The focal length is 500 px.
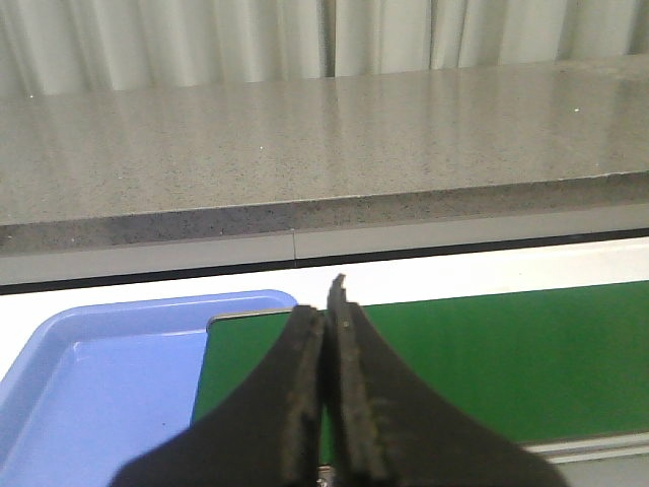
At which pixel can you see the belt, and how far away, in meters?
[486, 356], 0.378 meters

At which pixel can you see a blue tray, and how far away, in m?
(92, 386), 0.462 m

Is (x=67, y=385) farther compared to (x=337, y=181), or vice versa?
(x=337, y=181)

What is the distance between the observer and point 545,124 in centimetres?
75.8

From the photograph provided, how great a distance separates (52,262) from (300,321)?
0.585 metres

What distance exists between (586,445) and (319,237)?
361 mm

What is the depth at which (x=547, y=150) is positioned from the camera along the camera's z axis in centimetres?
66.3

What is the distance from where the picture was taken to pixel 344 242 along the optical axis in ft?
2.020

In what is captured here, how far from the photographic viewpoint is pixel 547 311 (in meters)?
0.417

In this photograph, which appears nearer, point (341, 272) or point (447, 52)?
point (341, 272)

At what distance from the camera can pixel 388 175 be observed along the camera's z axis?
2.069ft

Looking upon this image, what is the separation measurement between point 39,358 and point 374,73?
36.65 inches

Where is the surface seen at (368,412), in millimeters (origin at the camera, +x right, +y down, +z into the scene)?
(6, 28, 72)

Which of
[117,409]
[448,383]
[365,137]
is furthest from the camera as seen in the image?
[365,137]

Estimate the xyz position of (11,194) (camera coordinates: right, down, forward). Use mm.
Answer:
(-397, -34, 635)

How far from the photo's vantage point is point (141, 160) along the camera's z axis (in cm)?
72.5

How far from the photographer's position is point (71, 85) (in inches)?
45.42

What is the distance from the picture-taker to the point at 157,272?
61.7cm

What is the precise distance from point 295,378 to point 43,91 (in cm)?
126.4
